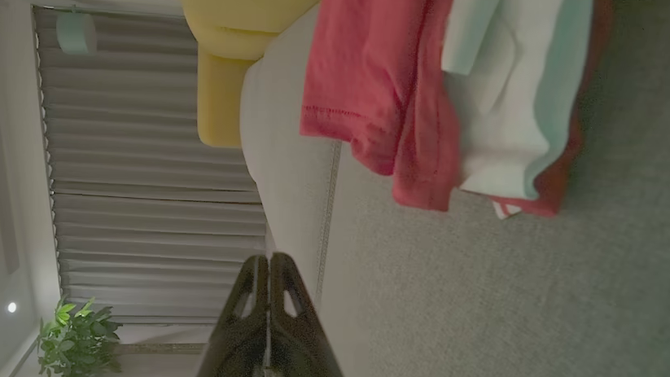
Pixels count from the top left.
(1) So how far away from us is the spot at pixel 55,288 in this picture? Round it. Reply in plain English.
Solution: The spot at pixel 55,288 sits about 3.5 metres away.
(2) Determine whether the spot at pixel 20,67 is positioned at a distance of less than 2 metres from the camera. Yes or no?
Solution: No
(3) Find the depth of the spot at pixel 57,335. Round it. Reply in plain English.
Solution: Depth: 2.9 metres.
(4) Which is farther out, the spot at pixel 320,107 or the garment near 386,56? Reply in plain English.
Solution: It would be the spot at pixel 320,107.
